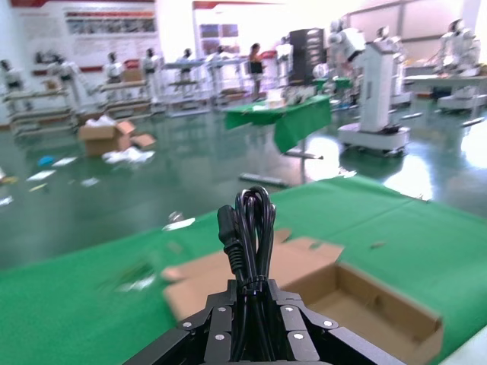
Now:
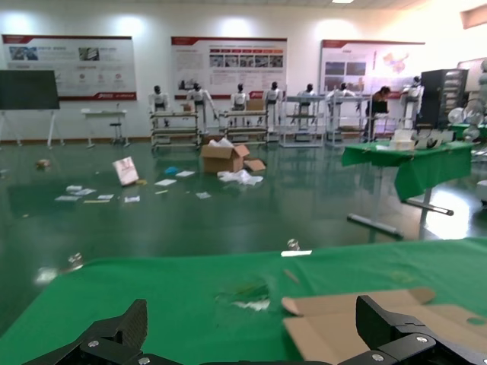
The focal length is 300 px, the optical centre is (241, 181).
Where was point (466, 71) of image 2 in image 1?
[322, 30]
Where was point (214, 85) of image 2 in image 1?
[80, 56]
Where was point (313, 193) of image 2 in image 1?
[206, 159]
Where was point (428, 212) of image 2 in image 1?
[306, 160]
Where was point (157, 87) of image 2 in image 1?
[4, 62]
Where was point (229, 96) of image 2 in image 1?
[101, 68]
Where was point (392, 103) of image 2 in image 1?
[267, 62]
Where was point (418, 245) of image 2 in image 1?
[283, 193]
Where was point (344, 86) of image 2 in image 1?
[221, 49]
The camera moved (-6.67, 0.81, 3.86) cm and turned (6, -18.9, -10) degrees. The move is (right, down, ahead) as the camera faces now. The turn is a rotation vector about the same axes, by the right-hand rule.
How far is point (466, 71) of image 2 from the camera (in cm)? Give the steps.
Match in image 1: (322, 30)
Lens distortion: small
Corrected for the turn = (322, 30) rotated by (-6, 18.9, 10) degrees = (463, 73)
Disparity in x = 463 − 466 = -3 px, too small to triangulate
Estimated depth ≈ 769.0 cm
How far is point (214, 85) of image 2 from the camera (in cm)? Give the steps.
Match in image 1: (80, 56)
Lens distortion: small
Corrected for the turn = (80, 56) rotated by (-6, 18.9, 10) degrees = (213, 87)
Disparity in y = 87 − 85 = 2 px, too small to triangulate
Estimated depth ≈ 768.5 cm
